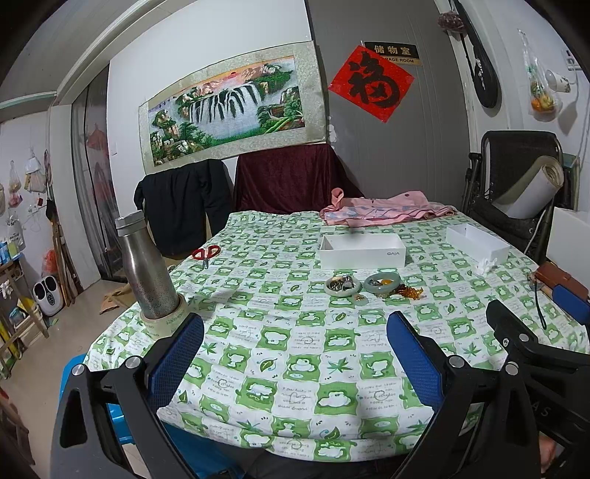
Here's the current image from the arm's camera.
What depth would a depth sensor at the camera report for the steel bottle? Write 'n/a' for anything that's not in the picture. I'd say 286 mm.
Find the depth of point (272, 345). Depth: 299 mm.
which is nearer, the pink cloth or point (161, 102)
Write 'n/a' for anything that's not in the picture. Looks like the pink cloth.
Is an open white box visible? Yep
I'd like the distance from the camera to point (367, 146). It's 988 mm away.
